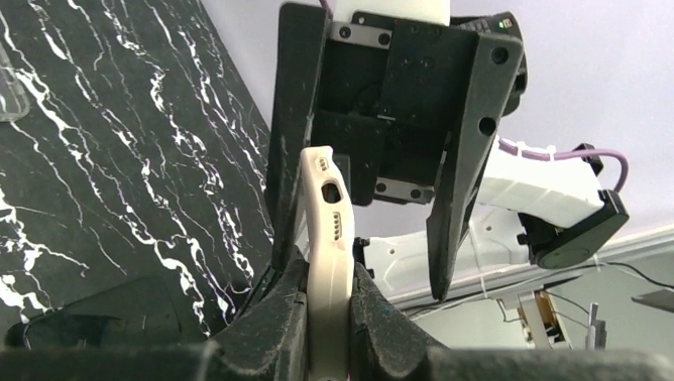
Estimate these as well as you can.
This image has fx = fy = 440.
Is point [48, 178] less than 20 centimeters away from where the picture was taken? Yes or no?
no

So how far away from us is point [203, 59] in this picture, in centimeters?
65.8

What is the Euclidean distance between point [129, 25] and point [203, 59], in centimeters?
13.7

